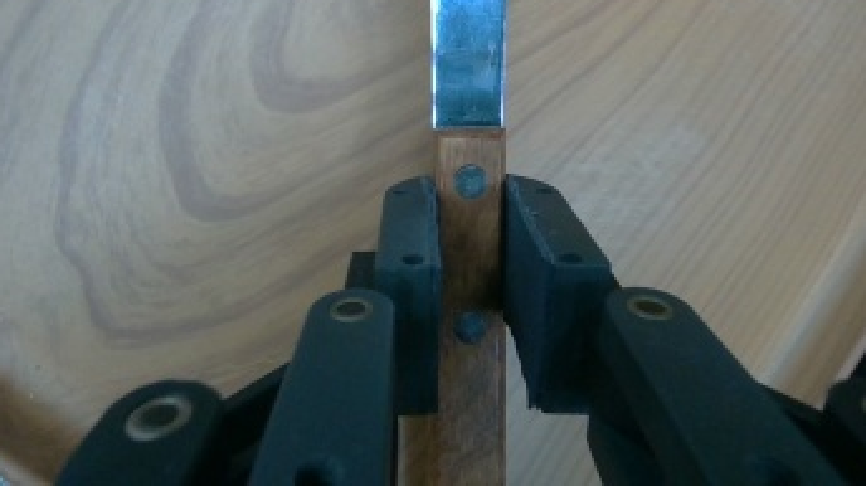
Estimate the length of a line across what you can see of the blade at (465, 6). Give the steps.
Real size: about 1.2 cm
Opposite edges: (431, 6), (504, 6)
Apparent size = 504 - 431 = 73 px
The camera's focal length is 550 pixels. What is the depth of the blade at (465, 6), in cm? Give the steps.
Depth = focal length * real size / apparent size = 550 * 1.2 / 73 = 9.0 cm
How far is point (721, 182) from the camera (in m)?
0.14
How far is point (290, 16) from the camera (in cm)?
11.3
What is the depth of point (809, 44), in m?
0.14
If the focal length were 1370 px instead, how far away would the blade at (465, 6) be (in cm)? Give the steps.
Depth = focal length * real size / apparent size = 1370 * 1.2 / 73 = 22.5 cm
